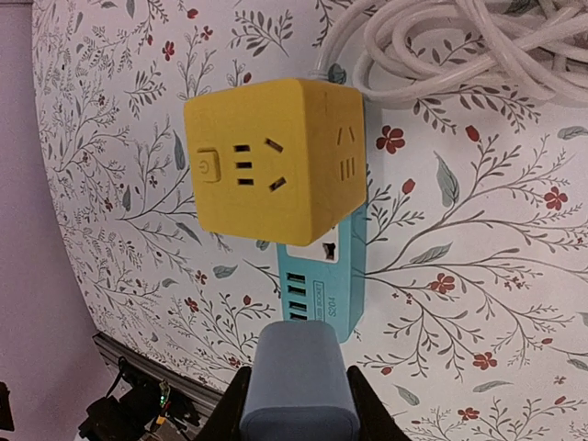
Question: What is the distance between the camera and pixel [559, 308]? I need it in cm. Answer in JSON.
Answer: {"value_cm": 14.7}

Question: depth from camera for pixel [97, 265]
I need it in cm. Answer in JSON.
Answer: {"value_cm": 40.9}

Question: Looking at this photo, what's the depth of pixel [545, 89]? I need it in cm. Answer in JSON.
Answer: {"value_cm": 10.5}

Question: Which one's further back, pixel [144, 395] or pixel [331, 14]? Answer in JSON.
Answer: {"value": "pixel [144, 395]"}

